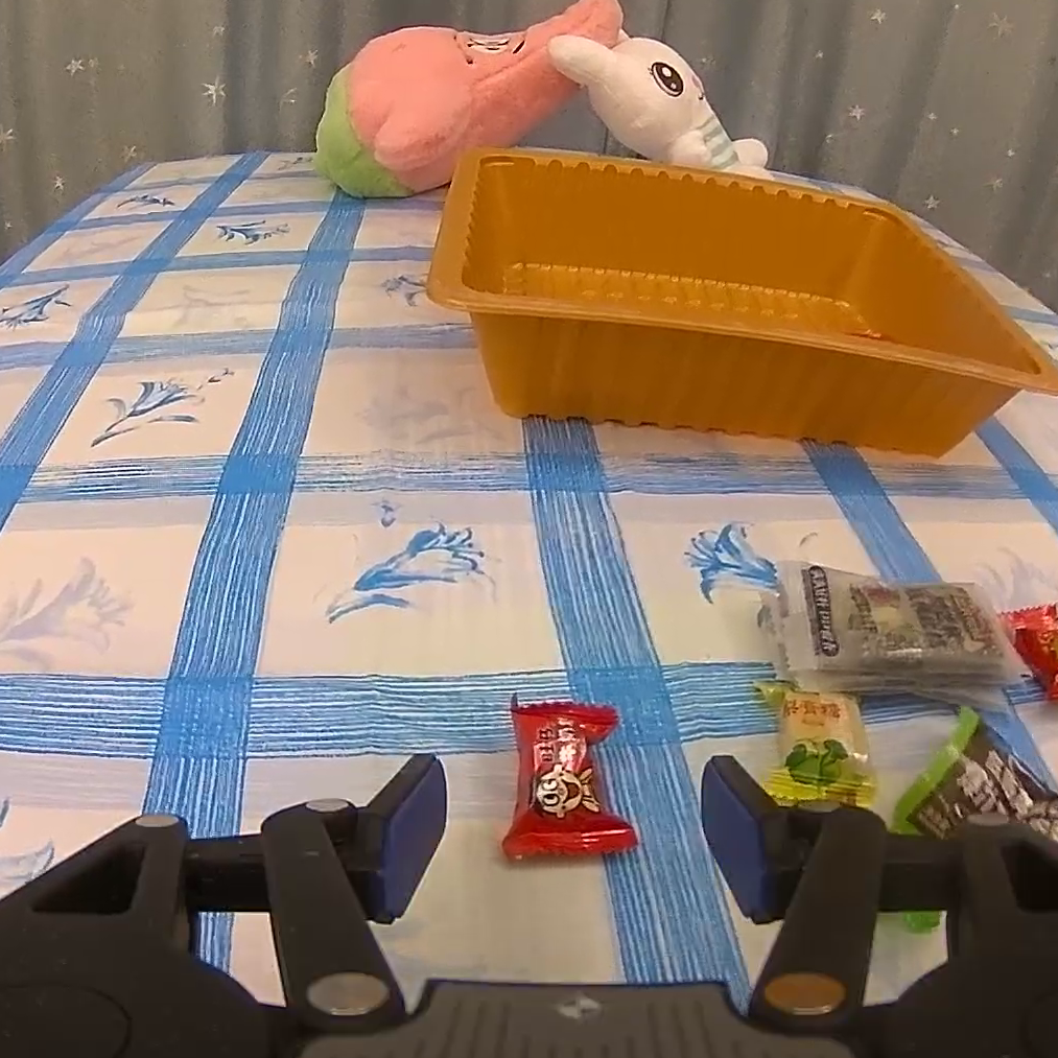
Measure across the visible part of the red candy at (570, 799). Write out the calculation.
Real size ≈ 3.7 cm
Endpoints: (569, 854), (574, 703)
Apparent size = √((574 - 569)² + (854 - 703)²) = 151 px
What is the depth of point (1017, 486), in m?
0.33
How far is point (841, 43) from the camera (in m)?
0.68
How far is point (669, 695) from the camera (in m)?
0.22
